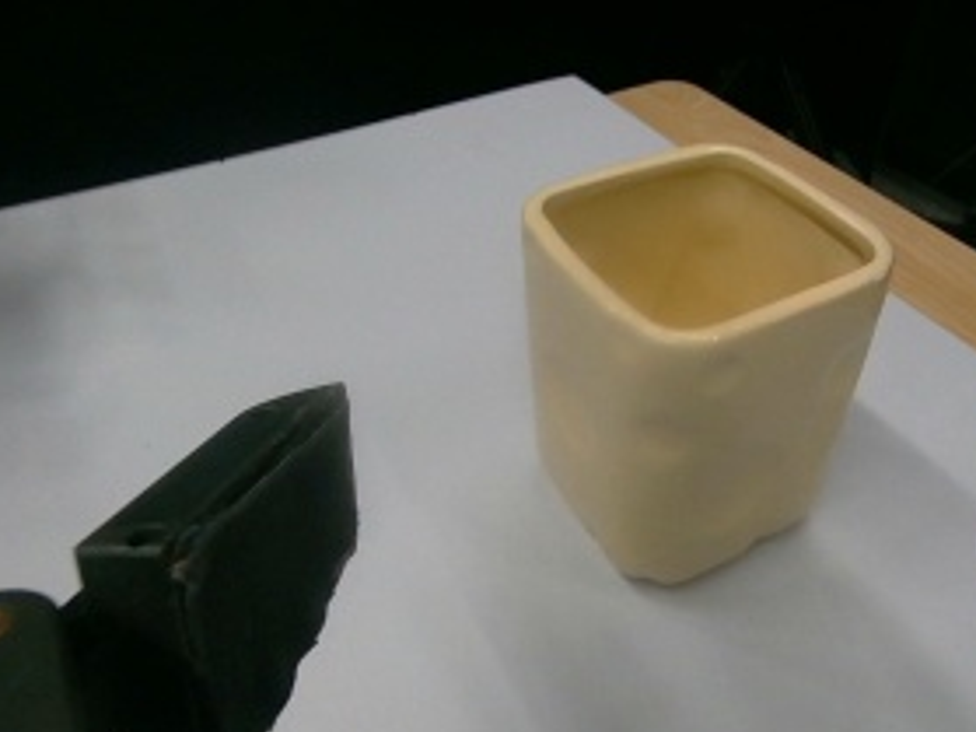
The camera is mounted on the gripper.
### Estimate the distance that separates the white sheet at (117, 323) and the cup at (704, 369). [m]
about 0.300 m

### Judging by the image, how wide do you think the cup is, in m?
about 0.100 m

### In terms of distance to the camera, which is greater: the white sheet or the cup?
the white sheet

